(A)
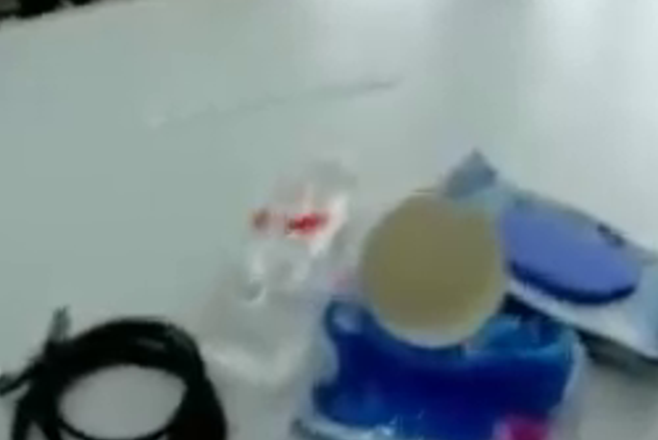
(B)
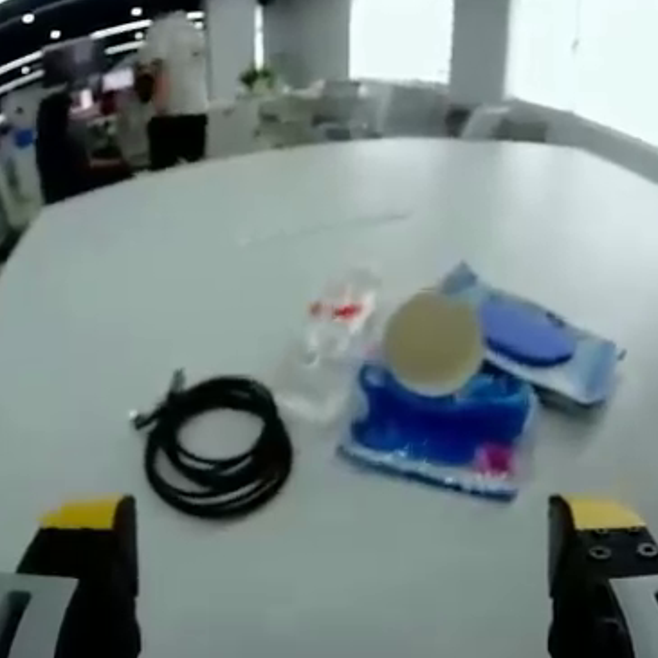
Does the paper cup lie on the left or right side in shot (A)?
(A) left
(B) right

(B) right

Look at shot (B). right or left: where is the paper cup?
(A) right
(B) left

(A) right

